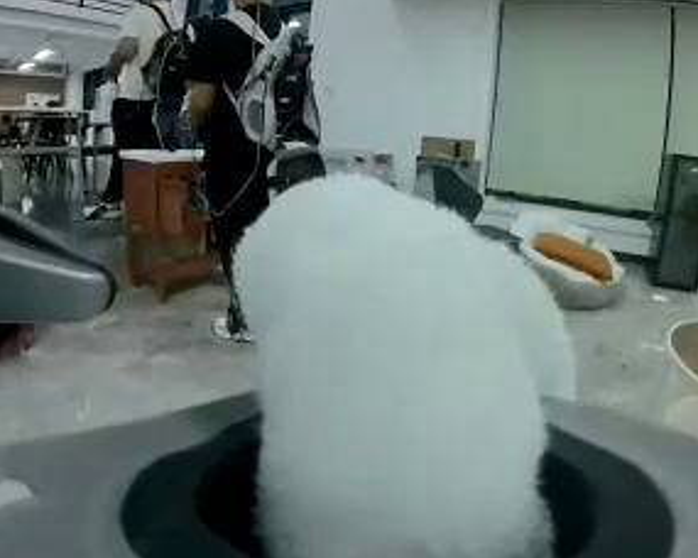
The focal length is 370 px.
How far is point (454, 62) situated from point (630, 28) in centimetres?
186.5

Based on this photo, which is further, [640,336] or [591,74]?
[591,74]

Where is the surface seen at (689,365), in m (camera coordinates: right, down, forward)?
(1.057, 0.335, 0.919)

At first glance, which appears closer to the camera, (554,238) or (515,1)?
(554,238)

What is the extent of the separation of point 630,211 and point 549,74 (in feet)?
5.35

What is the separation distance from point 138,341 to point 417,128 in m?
3.38

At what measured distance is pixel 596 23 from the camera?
257.5cm

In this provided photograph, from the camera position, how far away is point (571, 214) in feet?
10.77

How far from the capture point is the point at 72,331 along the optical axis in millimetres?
1633

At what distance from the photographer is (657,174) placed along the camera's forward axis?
277.3cm

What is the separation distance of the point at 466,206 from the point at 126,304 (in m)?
1.92

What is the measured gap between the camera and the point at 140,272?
2182mm

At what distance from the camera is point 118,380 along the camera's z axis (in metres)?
1.37

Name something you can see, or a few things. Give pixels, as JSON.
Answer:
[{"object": "towel", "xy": [388, 395]}]

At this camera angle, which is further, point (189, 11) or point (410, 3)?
point (189, 11)

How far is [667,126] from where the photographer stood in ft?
8.41

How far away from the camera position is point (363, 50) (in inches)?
151.35

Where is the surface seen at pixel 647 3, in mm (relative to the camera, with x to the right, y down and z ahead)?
(2852, -2520, 2228)
